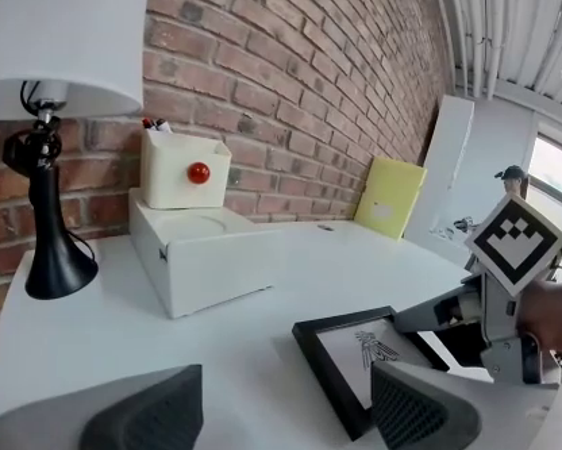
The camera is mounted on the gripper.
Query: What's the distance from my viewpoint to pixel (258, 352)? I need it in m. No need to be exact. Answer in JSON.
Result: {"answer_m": 0.16}
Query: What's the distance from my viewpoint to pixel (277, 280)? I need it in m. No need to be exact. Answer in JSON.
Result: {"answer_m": 0.29}
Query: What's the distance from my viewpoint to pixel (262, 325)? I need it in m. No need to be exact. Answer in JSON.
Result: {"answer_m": 0.19}
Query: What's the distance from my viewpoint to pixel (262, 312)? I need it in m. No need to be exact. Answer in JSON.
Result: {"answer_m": 0.21}
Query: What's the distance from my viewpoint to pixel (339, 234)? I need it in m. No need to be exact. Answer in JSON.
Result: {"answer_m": 0.64}
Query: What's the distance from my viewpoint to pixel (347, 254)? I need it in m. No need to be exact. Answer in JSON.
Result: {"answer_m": 0.47}
